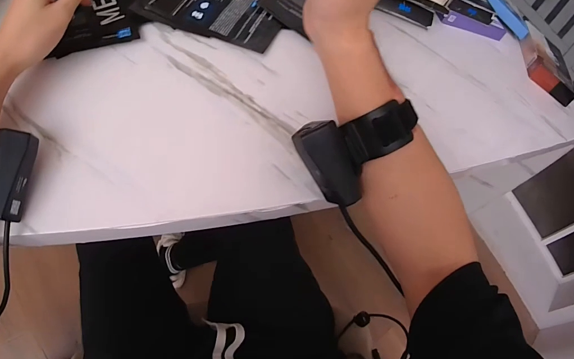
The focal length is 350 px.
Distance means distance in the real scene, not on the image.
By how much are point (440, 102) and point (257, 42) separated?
0.236 meters

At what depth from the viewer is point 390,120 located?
254 mm

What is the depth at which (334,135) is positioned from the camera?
0.261 m

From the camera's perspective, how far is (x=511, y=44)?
1.837 ft

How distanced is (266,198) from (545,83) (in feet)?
1.918

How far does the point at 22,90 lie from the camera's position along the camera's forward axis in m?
0.255

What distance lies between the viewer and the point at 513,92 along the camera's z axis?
1.542 ft

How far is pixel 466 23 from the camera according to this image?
0.494 metres

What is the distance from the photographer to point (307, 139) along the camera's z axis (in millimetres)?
257

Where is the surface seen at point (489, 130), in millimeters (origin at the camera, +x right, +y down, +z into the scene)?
(269, -58, 398)

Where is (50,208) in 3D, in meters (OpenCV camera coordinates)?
(-0.187, 0.027, 0.230)

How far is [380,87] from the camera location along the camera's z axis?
0.836ft

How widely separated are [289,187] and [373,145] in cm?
8.1

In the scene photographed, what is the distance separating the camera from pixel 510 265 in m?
1.165

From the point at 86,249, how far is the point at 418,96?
1.827 feet

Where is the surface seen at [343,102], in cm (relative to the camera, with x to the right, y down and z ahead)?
(4.5, -6.0, 26.8)

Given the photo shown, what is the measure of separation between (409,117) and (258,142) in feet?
0.433
